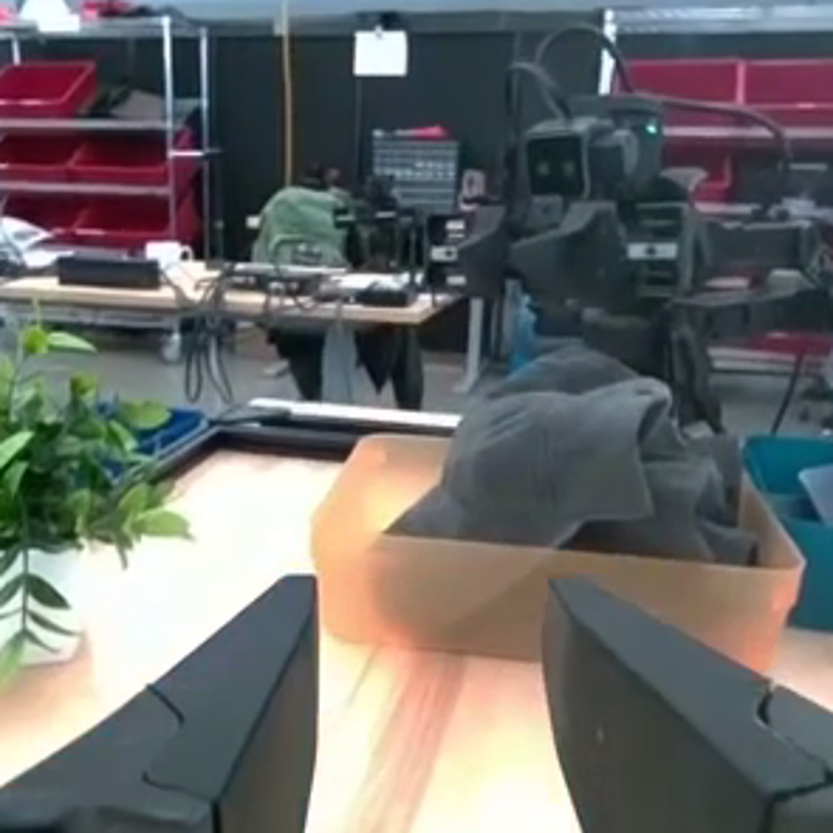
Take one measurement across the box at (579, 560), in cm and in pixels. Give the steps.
Real size ~ 24.4 cm
Edges: (315, 530), (798, 586)
Size in pixels = sqrt((798 - 315)**2 + (586 - 530)**2) = 486 px
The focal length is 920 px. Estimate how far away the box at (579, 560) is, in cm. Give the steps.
Distance = focal length * real size / size in pixels = 920 * 24.4 / 486 = 46.2 cm
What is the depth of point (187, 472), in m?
0.77
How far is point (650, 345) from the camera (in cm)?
67.0
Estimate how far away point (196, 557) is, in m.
0.61
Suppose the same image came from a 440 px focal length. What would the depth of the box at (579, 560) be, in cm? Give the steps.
Distance = focal length * real size / size in pixels = 440 * 24.4 / 486 = 22.1 cm
